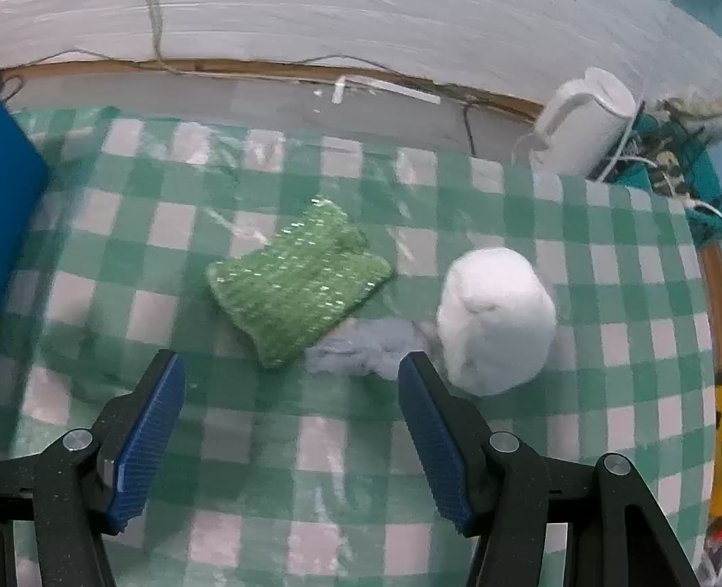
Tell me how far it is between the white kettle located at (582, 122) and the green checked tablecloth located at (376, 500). 27.6 in
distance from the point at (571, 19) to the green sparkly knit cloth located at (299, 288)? 30.1 in
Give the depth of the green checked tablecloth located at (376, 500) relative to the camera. 9.6 in
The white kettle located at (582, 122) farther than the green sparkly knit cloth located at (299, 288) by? 14.5 in
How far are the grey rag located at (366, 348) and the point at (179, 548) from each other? 6.8 in
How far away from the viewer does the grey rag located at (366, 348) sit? 9.9 in
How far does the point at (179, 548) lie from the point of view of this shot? 8.1 in
